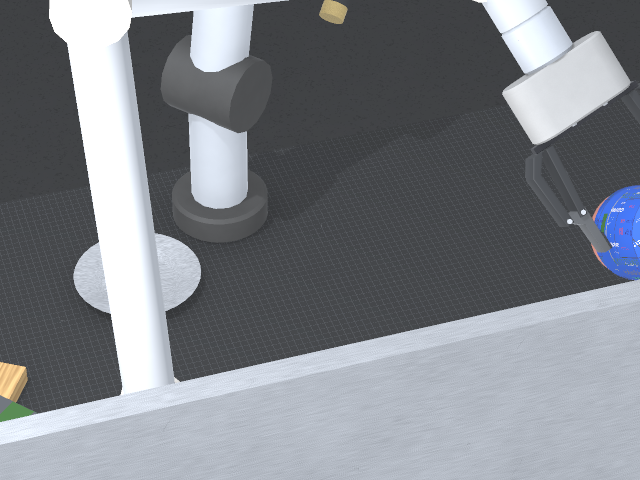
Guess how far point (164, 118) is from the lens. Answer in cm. approximately 338 centimeters
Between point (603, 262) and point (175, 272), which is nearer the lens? point (603, 262)
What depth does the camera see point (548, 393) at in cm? approximately 137 centimeters
